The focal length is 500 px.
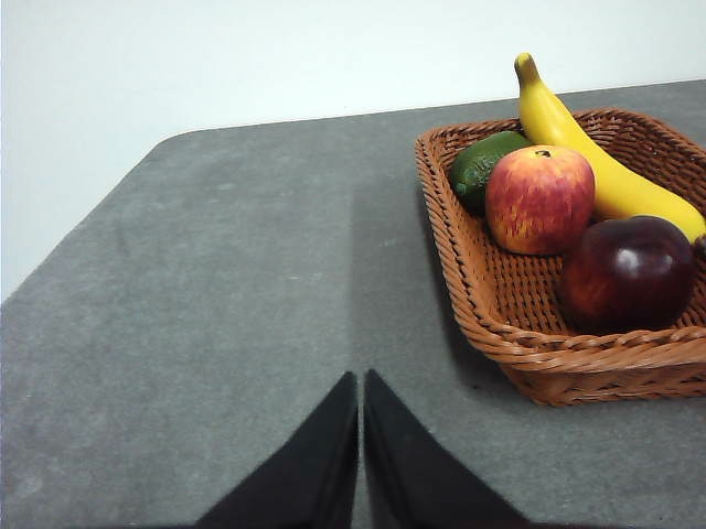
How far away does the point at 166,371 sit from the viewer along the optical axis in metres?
0.304

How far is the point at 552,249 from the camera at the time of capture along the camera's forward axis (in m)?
0.335

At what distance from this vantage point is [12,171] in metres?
0.735

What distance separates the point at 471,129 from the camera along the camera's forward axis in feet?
1.434

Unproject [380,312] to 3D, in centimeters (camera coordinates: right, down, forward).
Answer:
(1.2, 3.1, 33.2)

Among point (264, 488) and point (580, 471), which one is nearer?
point (264, 488)

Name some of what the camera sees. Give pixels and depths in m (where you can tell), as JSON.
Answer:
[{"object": "banana", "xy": [586, 151]}, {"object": "red-and-yellow apple-like fruit", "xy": [539, 200], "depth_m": 0.313}, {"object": "plum", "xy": [627, 272], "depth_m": 0.239}, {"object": "brown wicker basket", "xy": [484, 308], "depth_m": 0.230}, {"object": "green fruit", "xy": [482, 166], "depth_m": 0.374}]

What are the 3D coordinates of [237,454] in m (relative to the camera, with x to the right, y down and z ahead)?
(-0.061, 0.094, 0.249)

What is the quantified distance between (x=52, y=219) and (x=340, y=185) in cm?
53.1

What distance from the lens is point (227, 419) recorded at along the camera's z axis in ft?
0.881

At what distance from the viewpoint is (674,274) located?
0.238 m

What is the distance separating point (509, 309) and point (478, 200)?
4.24 inches

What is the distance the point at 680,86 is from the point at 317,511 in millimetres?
792

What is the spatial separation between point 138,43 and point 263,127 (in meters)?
0.185

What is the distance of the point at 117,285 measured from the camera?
39.0cm

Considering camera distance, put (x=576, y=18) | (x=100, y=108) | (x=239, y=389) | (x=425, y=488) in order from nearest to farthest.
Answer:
(x=425, y=488) → (x=239, y=389) → (x=576, y=18) → (x=100, y=108)

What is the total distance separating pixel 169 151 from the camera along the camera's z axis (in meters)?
0.662

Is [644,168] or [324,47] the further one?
[324,47]
